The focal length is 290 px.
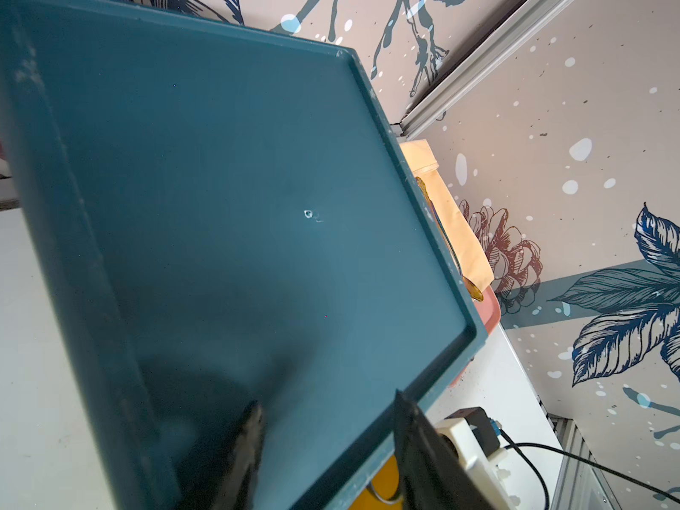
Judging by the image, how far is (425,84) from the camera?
61.9 centimetres

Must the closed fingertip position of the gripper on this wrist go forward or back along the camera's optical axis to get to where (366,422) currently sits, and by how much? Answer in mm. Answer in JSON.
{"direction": "forward", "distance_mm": 25}

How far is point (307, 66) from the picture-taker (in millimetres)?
166

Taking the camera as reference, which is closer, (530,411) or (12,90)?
(12,90)

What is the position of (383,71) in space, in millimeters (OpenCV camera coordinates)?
(75, -297, 491)

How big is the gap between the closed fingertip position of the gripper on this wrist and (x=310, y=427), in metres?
0.016

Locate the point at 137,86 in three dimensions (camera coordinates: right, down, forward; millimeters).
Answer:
(-77, -60, 104)

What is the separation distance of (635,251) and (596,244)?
0.050 m

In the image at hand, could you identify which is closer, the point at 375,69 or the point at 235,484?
the point at 235,484

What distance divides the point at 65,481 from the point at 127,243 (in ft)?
0.814

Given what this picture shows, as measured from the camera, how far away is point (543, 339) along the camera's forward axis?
0.660 metres

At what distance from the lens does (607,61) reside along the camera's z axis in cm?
45.1

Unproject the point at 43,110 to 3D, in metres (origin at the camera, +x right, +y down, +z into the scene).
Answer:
(-0.093, -0.042, 0.084)

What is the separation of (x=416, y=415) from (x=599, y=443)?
0.858 metres

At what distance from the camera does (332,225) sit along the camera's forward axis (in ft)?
0.467

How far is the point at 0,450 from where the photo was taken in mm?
196

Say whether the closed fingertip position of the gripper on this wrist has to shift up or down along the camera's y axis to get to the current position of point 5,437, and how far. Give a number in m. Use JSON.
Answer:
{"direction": "down", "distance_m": 0.075}

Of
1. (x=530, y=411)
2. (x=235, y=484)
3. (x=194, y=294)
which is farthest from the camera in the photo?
(x=530, y=411)

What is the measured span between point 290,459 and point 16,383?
10.09 inches

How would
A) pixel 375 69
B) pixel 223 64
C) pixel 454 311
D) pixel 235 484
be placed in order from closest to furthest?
pixel 235 484, pixel 223 64, pixel 454 311, pixel 375 69

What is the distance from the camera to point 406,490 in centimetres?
8.4

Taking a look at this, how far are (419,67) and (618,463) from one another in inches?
34.50

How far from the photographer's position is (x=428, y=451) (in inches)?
2.81

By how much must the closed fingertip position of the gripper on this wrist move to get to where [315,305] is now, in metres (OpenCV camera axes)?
(-0.007, -0.028, 0.027)

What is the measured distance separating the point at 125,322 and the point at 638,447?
90.8cm

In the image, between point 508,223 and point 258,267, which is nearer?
point 258,267

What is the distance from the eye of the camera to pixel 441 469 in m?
0.066
